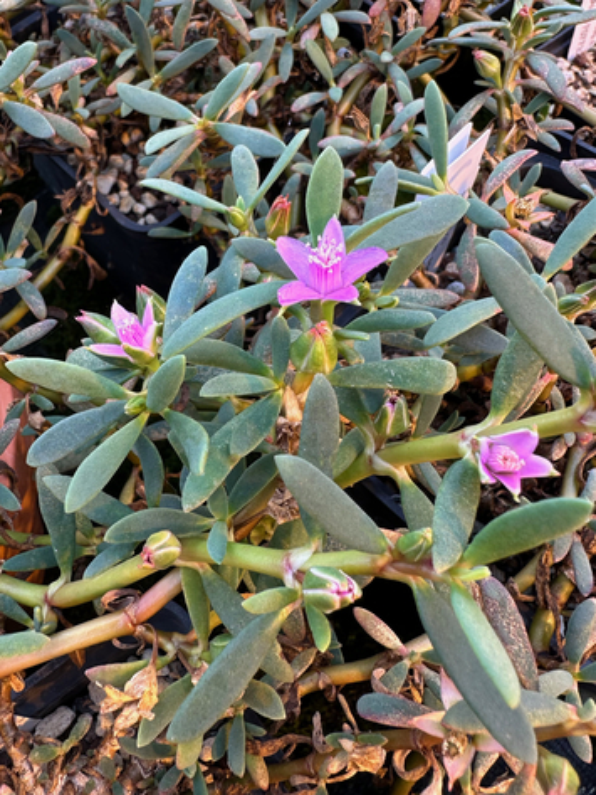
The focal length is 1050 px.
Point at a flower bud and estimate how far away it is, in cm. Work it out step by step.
Position in the image: (329, 589)
Endpoints: (303, 585), (361, 594)
Span in the image = sqrt((361 - 303)^2 + (594 - 585)^2) = 59 px
Actual span ≈ 1.0 cm
Distance = focal length * actual span / span in the image = 1050 * 1.0 / 59 = 17.8 cm
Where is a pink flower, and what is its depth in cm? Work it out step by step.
Position in the image: (324, 268)
Endpoints: (279, 289), (386, 254)
Span in the image = sqrt((386 - 279)^2 + (289 - 254)^2) = 113 px
Actual span ≈ 2.1 cm
Distance = focal length * actual span / span in the image = 1050 * 2.1 / 113 = 19.5 cm
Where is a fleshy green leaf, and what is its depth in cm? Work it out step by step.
Position in the image: (474, 676)
Endpoints: (417, 584), (531, 763)
Span in the image = sqrt((531 - 417)^2 + (763 - 584)^2) = 212 px
Actual span ≈ 3.6 cm
Distance = focal length * actual span / span in the image = 1050 * 3.6 / 212 = 17.8 cm
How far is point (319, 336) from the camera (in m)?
0.197
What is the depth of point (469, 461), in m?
0.188
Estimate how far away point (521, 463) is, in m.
0.182
